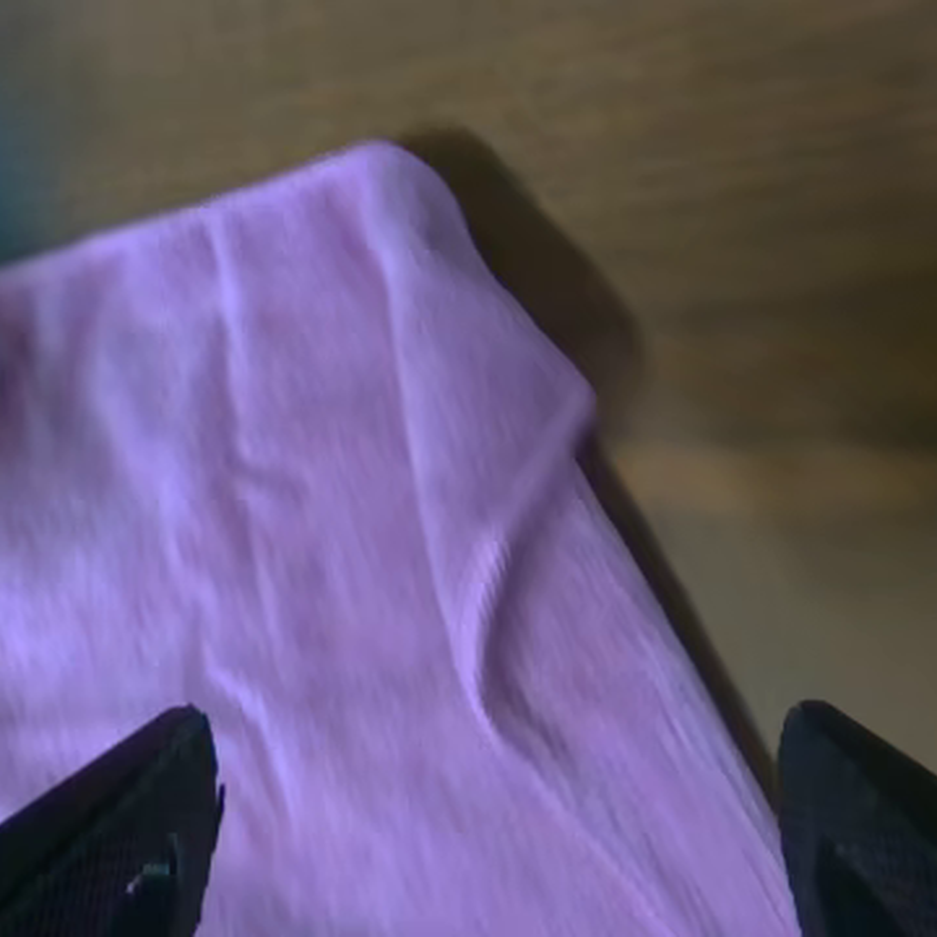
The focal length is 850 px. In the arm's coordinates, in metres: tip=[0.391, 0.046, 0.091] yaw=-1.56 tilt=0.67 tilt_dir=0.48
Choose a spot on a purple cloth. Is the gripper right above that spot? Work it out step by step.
Purple cloth: at (258, 521)
Where the gripper would land: (634, 689)
Gap right in the image ≈ -0.099 m
Gap up in the image ≈ 0.039 m
Image right, in the arm's axes = (cos(yaw), sin(yaw)) = (cos(-1.56), sin(-1.56)) = (0.011, -1.000)
Image up, in the arm's axes = (-sin(yaw), cos(yaw)) = (1.000, 0.011)
Move = gap right × image right + gap up × image up = -0.099 × (0.011, -1.000) + 0.039 × (1.000, 0.011) = (0.038, 0.099) m
Target = tip + move = (0.391, 0.046) + (0.038, 0.099) = (0.429, 0.145) m
Length of the move = √(0.038² + 0.099²) = 0.106 m
Lined up (within 0.02 m)? 0.106 ≥ 0.02, so no
